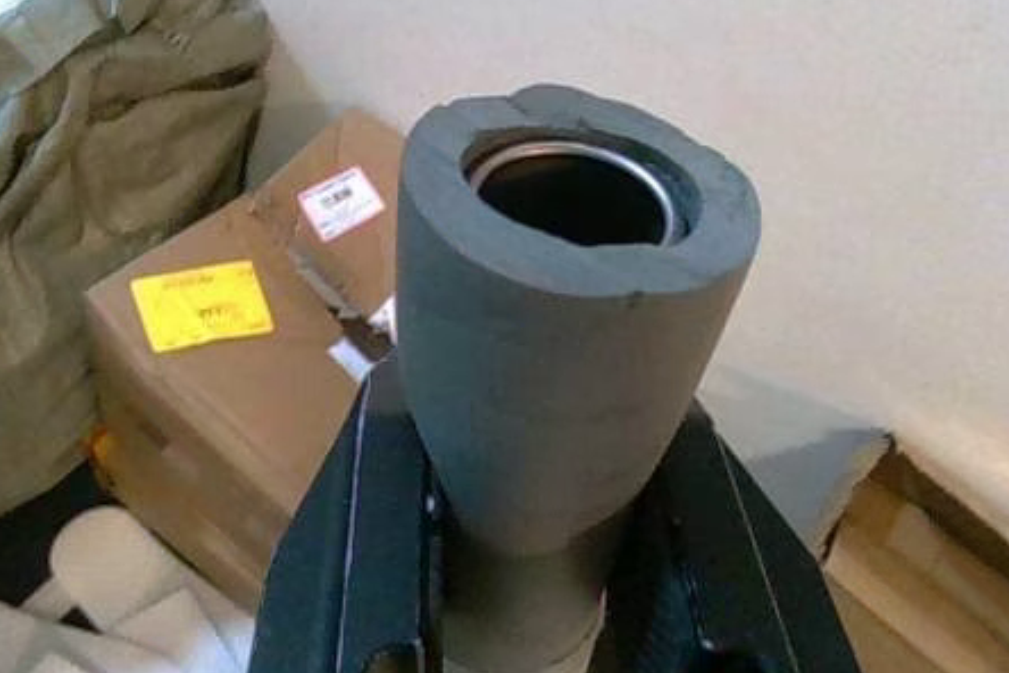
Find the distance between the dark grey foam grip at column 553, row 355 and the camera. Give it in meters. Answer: Roughly 0.06 m from the viewpoint.
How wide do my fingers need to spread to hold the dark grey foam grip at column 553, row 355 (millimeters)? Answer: Best guess: 24 mm.
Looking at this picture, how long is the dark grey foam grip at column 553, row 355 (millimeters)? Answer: I'd say 36 mm.
